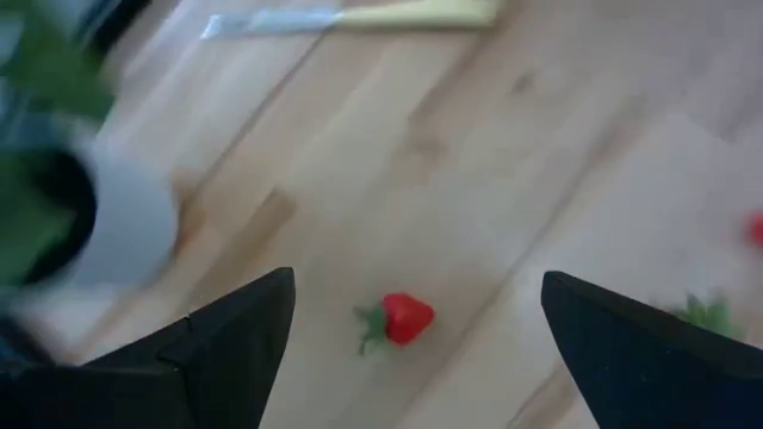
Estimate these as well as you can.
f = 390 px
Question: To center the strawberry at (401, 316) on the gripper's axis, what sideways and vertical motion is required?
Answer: Left by 0.1 centimeters / down by 7.7 centimeters

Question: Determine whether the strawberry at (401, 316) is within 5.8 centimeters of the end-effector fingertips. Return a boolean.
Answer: False

